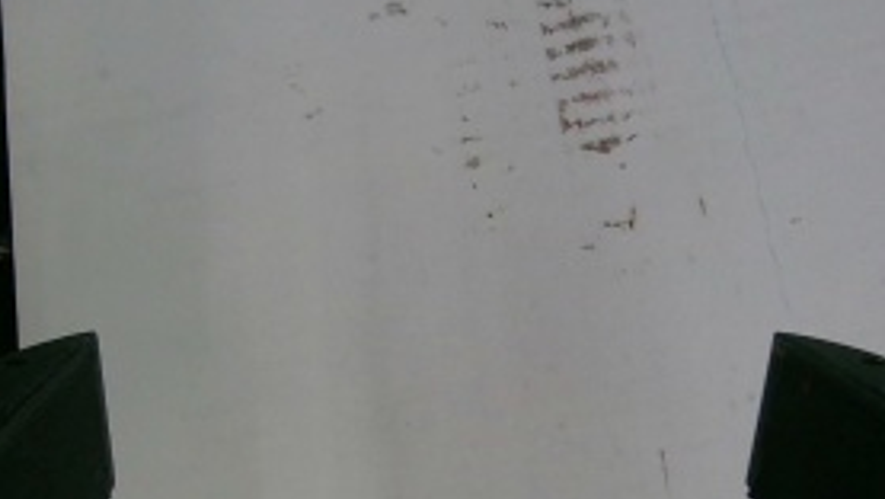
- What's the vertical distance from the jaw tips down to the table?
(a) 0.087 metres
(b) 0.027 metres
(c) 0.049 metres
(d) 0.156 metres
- (d)
